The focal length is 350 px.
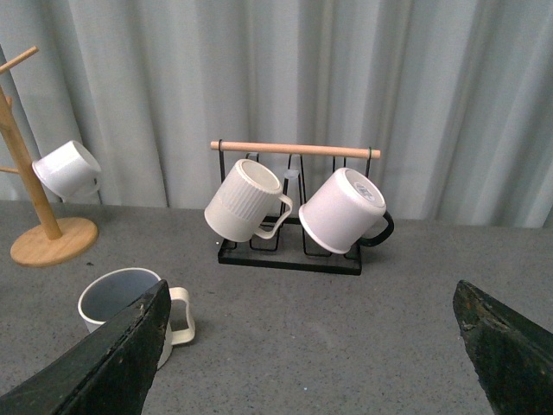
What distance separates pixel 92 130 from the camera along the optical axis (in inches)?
25.49

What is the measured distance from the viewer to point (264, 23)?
54.1cm

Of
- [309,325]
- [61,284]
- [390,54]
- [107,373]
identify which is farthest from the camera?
[390,54]

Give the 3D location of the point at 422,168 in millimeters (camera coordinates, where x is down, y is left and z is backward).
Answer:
(-80, -268, -634)

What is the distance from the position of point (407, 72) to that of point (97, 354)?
25.00 inches

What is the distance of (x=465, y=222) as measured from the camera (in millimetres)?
683

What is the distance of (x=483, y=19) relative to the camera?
0.523 m

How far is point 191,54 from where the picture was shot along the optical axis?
551 millimetres

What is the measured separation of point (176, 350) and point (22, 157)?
37.3 cm

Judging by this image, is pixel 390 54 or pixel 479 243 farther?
pixel 479 243

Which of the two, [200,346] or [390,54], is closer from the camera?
[200,346]

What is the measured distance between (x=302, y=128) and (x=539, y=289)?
0.446 meters

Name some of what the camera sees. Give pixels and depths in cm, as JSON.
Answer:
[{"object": "cup", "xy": [111, 292], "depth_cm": 38.2}]

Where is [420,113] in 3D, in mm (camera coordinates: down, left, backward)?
(-171, -250, -597)

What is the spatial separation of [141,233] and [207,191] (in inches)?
5.87

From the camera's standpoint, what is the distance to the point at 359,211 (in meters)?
0.438

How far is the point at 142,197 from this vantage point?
2.300 feet

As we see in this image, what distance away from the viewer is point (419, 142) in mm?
617
